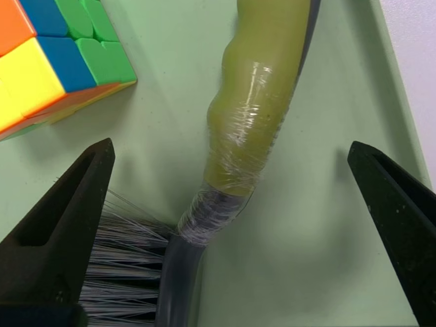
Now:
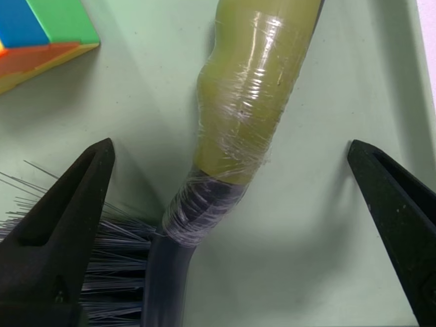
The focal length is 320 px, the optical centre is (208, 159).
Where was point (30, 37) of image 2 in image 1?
[83, 83]
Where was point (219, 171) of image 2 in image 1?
[222, 184]
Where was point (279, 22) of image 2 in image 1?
[270, 70]
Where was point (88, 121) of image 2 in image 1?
[126, 141]
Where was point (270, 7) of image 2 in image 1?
[264, 58]
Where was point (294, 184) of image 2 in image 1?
[297, 200]
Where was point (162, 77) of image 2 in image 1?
[185, 107]
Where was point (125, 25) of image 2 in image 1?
[157, 66]
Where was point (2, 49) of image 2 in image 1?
[64, 93]
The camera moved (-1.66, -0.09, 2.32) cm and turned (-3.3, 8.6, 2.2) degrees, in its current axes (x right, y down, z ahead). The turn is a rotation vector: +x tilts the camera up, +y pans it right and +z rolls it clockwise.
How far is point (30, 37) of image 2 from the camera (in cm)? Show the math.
In image 1: (83, 83)
Lens distortion: small
With the camera's turn undone = (83, 83) rotated by (3.3, -8.6, -2.2) degrees = (18, 63)
Shift in y = 63 - 37 = 26 px
Pixels from centre = 63 - 159 = -96 px
Depth = (focal length · move down - pixels from centre · move ahead) / shift = (320 · (-0.09) - (-96) · 2.32) / 26 = (-28.8 - (-222.72)) / 26 = 193.92 / 26 = 7.5 cm
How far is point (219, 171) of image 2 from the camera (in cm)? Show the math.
In image 1: (222, 184)
Lens distortion: small
With the camera's turn undone = (222, 184) rotated by (3.3, -8.6, -2.2) degrees = (174, 166)
Shift in x = 174 - 219 = -45 px
Pixels from centre = 174 - 208 = -34 px
Depth = (focal length · move right - pixels from centre · move ahead) / shift = (320 · (-1.66) - (-34) · 2.32) / (-45) = (-531.2 - (-78.88)) / (-45) = -452.32 / (-45) = 10.1 cm
